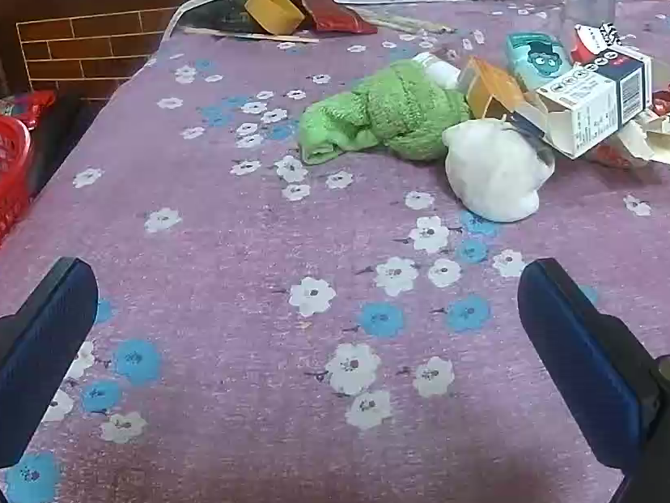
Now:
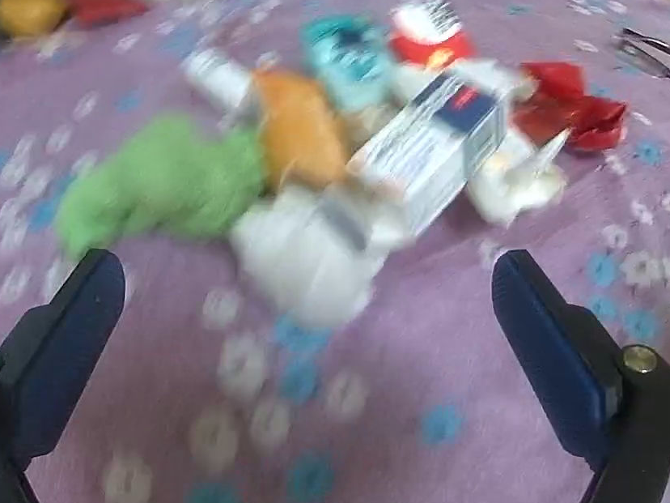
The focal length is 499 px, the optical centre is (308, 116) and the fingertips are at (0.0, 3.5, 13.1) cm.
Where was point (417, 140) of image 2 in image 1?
[585, 80]
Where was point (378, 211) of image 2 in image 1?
[551, 120]
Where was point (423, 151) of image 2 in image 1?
[588, 85]
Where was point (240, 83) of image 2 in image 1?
[454, 72]
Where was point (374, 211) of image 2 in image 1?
[548, 121]
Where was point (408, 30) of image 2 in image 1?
[585, 43]
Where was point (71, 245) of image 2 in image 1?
[308, 142]
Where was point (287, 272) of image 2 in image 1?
[478, 162]
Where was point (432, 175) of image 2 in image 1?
[593, 99]
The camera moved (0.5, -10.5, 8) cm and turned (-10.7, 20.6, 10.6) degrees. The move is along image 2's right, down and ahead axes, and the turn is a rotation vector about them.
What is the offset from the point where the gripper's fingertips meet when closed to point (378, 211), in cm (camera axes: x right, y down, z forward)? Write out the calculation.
Same point in image 1: (551, 120)
Lens distortion: noticeable, but triangulation still works here
Without the rotation = (551, 120) rotated by (10.7, -20.6, -10.6) degrees = (347, 4)
Shift in y = 4 - 211 = -207 px
Pixels from centre = 4 - 116 = -112 px
Depth = (focal length × move down - pixels from centre × move ahead) / shift = (499 × (-10.5) - (-112) × 8) / (-207) = (-5239.5 - (-896)) / (-207) = -4343.5 / (-207) = 21.0 cm
Right of the camera = (x - centre x) × depth / focal length = (378 - 308) × 21.0 / 499 = 2.9 cm
Down from the camera = (y - centre y) × depth / focal length = (211 - 116) × 21.0 / 499 = 4.0 cm
Offset = (right, down, depth) - fingertips = (2.9, 4.0, 21.0) - (0.0, 3.5, 13.1) = (2.9, 0.5, 7.9) cm
Would closing now pinch that exact spot? no
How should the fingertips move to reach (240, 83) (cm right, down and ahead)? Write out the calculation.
Same point in image 1: (454, 72)
Lens distortion: small
Without the rotation = (454, 72) rotated by (10.7, -20.6, -10.6) degrees = (254, -32)
Shift in y = -32 - 83 = -115 px
Pixels from centre = -32 - 116 = -148 px
Depth = (focal length × move down - pixels from centre × move ahead) / shift = (499 × (-10.5) - (-148) × 8) / (-115) = (-5239.5 - (-1184)) / (-115) = -4055.5 / (-115) = 35.3 cm
Right of the camera = (x - centre x) × depth / focal length = (240 - 308) × 35.3 / 499 = -4.8 cm
Down from the camera = (y - centre y) × depth / focal length = (83 - 116) × 35.3 / 499 = -2.3 cm
Offset = (right, down, depth) - fingertips = (-4.8, -2.3, 35.3) - (0.0, 3.5, 13.1) = (-4.8, -5.8, 22.2) cm
Would closing now pinch that exact spot? no
